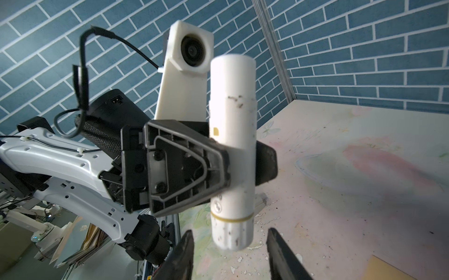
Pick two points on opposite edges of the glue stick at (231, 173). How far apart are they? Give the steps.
Actual size ≈ 8.8 cm
Edges: (231, 249), (233, 54)
Size in pixels = √((233 − 231)² + (249 − 54)²) = 195 px
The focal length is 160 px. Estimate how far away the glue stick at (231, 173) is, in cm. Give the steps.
Depth = focal length × actual size / size in pixels = 160 × 8.8 / 195 = 7.2 cm
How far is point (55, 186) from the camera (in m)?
0.32
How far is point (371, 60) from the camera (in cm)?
44.7
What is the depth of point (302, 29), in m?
0.57
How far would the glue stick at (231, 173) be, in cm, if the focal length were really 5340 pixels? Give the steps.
Depth = focal length × actual size / size in pixels = 5340 × 8.8 / 195 = 241.0 cm
